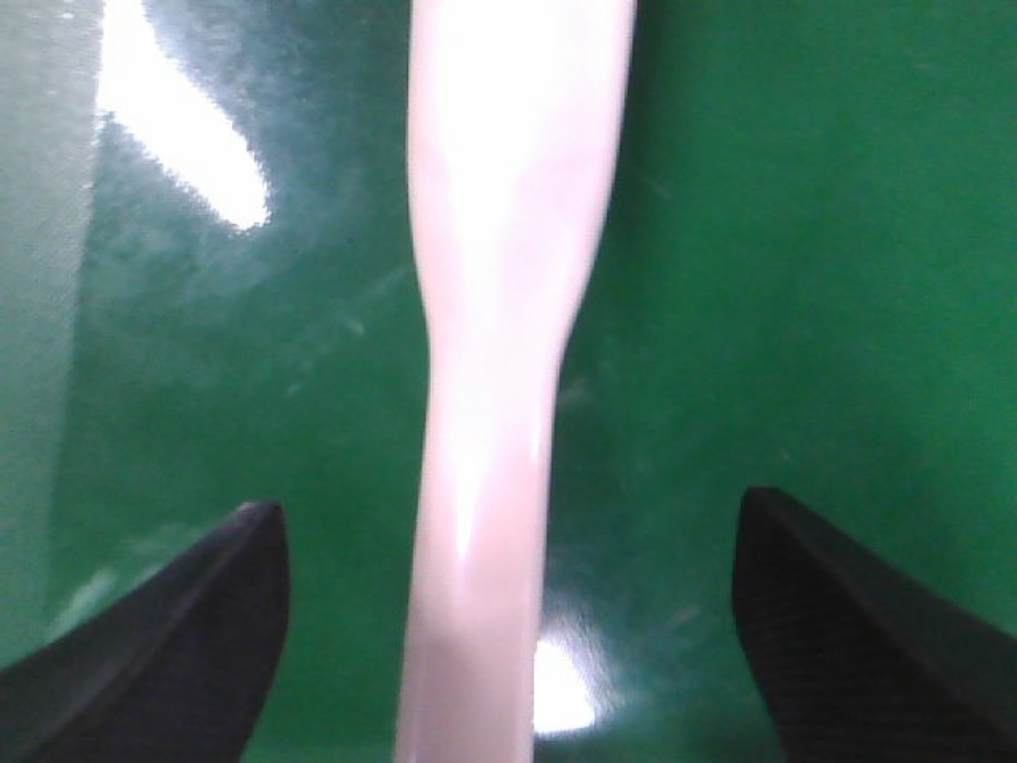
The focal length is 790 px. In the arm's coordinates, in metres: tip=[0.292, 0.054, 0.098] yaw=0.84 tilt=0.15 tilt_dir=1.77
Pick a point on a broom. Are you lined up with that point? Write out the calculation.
Broom: pixel (493, 396)
Going straight down, the gripper lands at: (496, 482)
Error right in the picture ≈ 0.000 m
Error up in the picture ≈ 0.015 m
Picture right, in the arm's axes = (cos(yaw), sin(yaw)) = (cos(0.84), sin(0.84)) = (0.667, 0.745)
Picture up, in the arm's axes = (-sin(yaw), cos(yaw)) = (-0.745, 0.667)
Move = error right × picture right + error up × picture up = 0.000 × (0.667, 0.745) + 0.015 × (-0.745, 0.667) = (-0.011, 0.010) m
Goal = tip + move = (0.292, 0.054) + (-0.011, 0.010) = (0.281, 0.064) m
Length of the move = √((-0.011)² + 0.010²) = 0.015 m
Lined up (within 0.02 m)? 0.015 < 0.02, so yes
